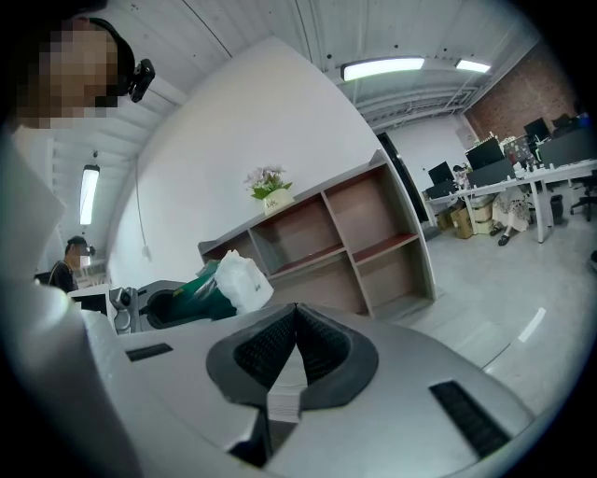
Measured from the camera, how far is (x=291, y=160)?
1.978 ft

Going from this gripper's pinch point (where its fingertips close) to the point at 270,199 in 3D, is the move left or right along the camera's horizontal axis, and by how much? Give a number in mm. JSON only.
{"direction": "left", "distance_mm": 101}

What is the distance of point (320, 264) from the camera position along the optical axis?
1.950ft

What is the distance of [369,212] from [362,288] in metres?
0.308

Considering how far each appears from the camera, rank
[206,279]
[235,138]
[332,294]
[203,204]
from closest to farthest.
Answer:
[206,279]
[332,294]
[235,138]
[203,204]

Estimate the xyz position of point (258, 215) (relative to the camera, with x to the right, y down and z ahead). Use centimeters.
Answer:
(-19.1, -9.9, 65.7)

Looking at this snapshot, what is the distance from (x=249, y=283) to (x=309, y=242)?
45.0 centimetres

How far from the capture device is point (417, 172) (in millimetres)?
2489

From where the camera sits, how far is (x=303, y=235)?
0.618 meters

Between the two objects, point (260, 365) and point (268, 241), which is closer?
point (260, 365)

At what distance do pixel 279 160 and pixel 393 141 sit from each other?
3608 mm

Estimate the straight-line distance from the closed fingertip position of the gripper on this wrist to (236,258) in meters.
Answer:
0.108

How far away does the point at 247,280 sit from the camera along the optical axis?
0.178m

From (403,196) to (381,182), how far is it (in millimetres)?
140

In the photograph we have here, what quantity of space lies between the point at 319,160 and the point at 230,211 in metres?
0.506

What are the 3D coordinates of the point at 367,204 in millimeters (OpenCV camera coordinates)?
(285, -129, 548)

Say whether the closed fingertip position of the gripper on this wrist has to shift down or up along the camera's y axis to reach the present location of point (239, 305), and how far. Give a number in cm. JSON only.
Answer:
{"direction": "down", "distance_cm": 3.6}

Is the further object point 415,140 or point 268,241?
point 415,140

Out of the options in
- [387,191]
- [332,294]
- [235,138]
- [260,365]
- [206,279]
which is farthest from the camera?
[235,138]

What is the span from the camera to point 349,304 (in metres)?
0.583

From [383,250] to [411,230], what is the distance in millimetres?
140

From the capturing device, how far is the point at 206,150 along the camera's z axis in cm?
71.6

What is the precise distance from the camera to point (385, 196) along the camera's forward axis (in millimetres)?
520

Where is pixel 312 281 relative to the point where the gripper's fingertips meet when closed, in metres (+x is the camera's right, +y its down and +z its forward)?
(0.067, 0.152, 0.509)

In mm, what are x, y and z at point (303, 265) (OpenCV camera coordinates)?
(17, 105, 491)

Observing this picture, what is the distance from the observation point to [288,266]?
1.859 ft

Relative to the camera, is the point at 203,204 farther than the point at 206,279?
Yes
